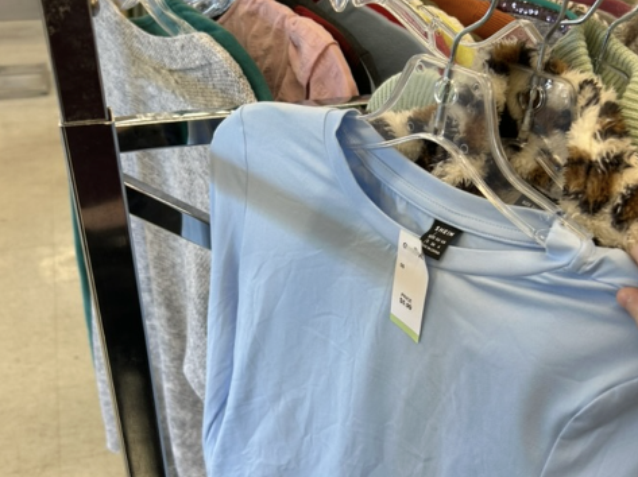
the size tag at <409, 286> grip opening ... 1 inch
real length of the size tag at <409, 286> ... 3 inches
